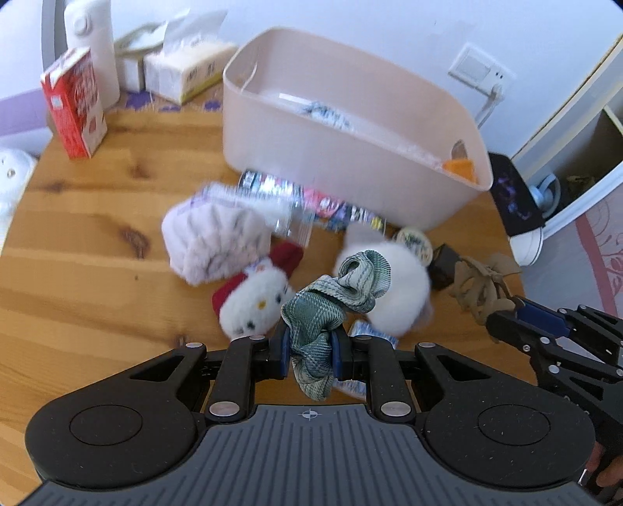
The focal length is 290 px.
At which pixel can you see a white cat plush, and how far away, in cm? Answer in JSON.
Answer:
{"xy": [253, 300], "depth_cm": 21.4}

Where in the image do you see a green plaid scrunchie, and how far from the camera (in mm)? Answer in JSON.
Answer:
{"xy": [335, 296], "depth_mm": 121}

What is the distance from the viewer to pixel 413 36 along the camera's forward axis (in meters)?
0.394

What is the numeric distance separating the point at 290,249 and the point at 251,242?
0.153ft

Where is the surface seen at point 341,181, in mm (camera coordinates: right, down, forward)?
(26, -81, 274)

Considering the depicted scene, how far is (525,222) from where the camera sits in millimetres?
590

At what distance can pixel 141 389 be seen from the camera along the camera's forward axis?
0.064 metres

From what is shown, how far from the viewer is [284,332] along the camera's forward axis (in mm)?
116

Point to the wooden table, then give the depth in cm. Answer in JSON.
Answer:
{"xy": [78, 273], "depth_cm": 20.8}

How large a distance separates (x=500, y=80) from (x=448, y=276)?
53.4cm

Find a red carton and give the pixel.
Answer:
(74,105)

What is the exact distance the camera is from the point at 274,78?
0.351 meters

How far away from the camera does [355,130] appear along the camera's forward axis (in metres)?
0.399

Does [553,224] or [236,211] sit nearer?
[236,211]

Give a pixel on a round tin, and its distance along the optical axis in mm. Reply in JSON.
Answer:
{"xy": [415, 241], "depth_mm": 318}

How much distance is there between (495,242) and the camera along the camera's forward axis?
422mm

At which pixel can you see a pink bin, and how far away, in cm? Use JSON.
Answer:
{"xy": [351, 156], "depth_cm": 24.2}

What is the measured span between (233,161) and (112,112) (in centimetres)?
22.0

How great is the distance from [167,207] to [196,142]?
0.101 metres

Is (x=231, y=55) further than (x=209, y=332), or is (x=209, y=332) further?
(x=231, y=55)

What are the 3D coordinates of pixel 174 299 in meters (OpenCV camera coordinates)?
(-0.124, 0.030, 0.235)

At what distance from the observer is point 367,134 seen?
402mm

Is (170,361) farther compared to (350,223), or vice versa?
(350,223)
